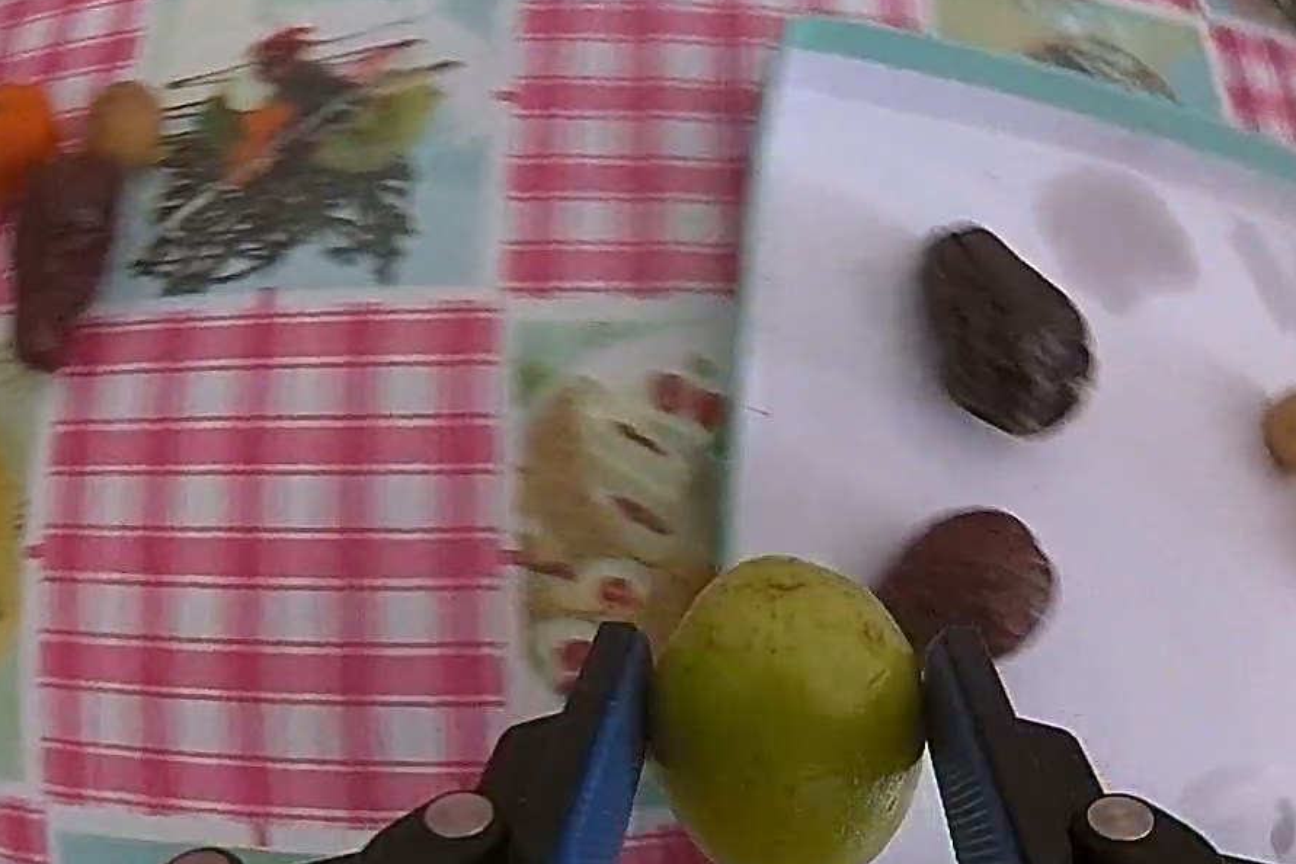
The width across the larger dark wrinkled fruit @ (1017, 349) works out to 51 mm.
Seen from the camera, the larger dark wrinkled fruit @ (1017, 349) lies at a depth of 200 mm.
